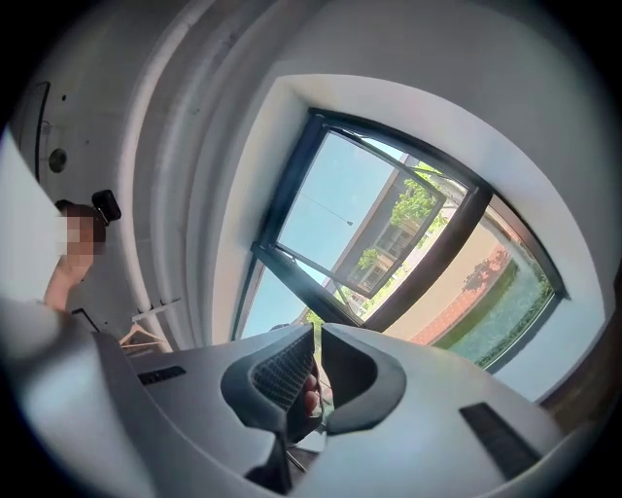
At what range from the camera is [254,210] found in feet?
2.469

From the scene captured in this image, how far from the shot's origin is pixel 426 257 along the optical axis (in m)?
0.485

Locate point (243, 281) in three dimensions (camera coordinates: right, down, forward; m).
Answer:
(-0.535, 0.238, 1.078)

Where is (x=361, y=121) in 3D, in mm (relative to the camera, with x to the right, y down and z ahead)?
(205, -542, 474)

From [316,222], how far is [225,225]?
0.479m

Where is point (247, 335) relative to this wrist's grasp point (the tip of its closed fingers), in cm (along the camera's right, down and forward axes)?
(-73.8, 91.7, 137.8)

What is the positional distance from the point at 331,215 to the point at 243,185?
0.472 metres

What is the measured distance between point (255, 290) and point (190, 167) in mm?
989

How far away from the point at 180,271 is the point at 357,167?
1258 mm

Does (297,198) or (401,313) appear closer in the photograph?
(401,313)

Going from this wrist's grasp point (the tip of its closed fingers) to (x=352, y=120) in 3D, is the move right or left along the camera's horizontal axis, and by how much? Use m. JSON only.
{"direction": "right", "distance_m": 0.182}

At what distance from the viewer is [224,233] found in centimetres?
68.0

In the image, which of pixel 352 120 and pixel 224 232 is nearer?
pixel 352 120

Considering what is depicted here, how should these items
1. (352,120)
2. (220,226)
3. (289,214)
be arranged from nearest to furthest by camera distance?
(352,120) → (220,226) → (289,214)

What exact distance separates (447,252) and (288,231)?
800 mm

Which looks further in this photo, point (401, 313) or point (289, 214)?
point (289, 214)

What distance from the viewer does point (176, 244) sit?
671 millimetres

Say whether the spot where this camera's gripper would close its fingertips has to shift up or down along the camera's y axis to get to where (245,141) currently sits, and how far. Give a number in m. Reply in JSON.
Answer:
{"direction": "up", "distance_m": 0.497}

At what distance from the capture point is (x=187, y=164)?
500mm

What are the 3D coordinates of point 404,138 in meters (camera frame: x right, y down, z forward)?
(0.350, -0.425, 0.416)

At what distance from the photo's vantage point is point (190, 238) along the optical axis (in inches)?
29.11

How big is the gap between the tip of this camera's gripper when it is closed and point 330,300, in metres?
0.665

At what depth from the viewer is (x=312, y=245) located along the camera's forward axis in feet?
2.834

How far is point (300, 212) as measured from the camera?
2.715ft

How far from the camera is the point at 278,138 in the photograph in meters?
0.576

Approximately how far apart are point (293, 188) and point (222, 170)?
369 mm

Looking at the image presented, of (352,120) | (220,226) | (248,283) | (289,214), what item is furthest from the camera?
(248,283)
